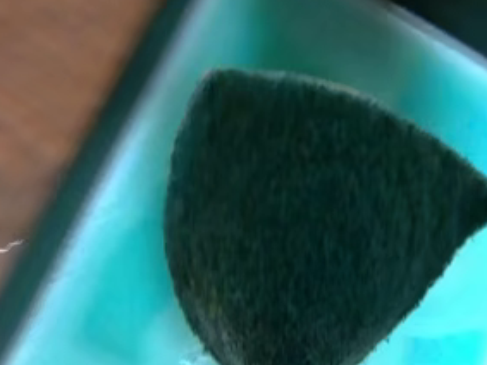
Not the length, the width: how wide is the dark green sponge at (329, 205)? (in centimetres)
Approximately 4.7 cm.
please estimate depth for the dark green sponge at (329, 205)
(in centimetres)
Approximately 8.5 cm.
